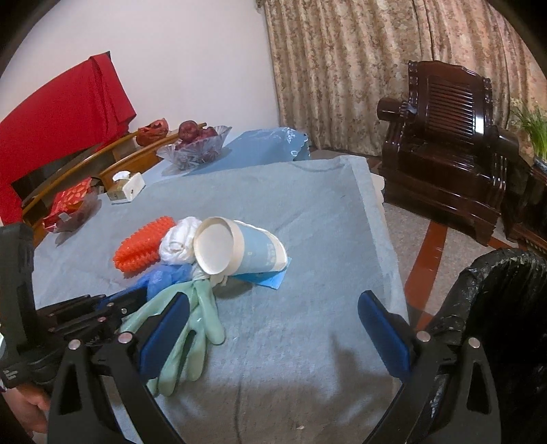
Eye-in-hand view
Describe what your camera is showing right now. My gripper is over a table with a grey-blue cover that holds a roll of white material, an orange textured item, crumpled white and blue items and something pale green, with a dark wooden armchair and patterned curtains behind.
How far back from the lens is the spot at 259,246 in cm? 18.7
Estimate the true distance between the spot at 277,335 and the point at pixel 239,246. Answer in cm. 8.2
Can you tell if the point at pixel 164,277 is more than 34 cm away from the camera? No
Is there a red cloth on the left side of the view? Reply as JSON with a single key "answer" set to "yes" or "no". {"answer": "yes"}
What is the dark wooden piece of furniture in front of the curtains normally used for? It is an armchair, used for sitting on.
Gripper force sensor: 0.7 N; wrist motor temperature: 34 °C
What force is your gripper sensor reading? 0.7 N
